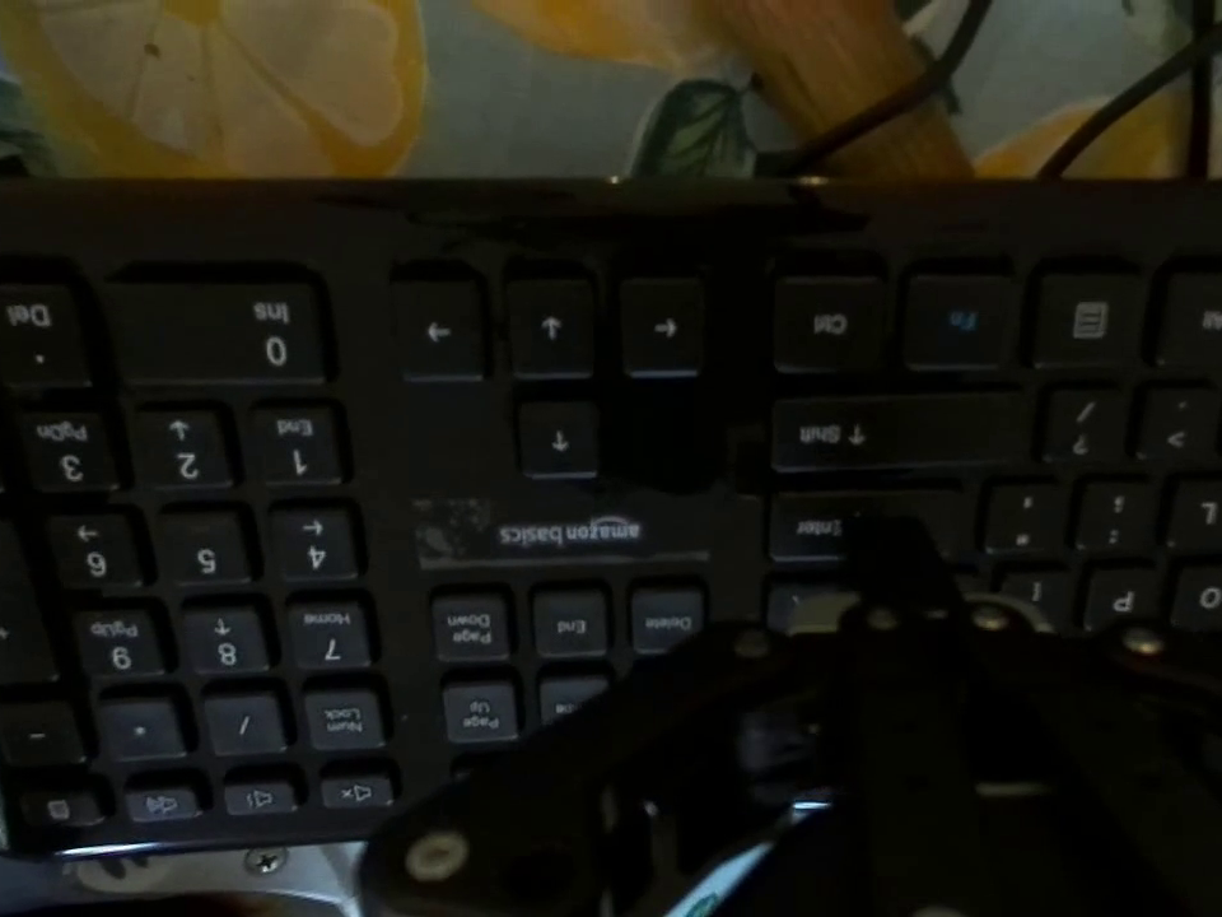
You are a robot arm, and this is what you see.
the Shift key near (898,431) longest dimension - 4.9 cm
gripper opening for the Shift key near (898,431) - 1.4 cm
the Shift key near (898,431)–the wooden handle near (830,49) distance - 7.1 cm
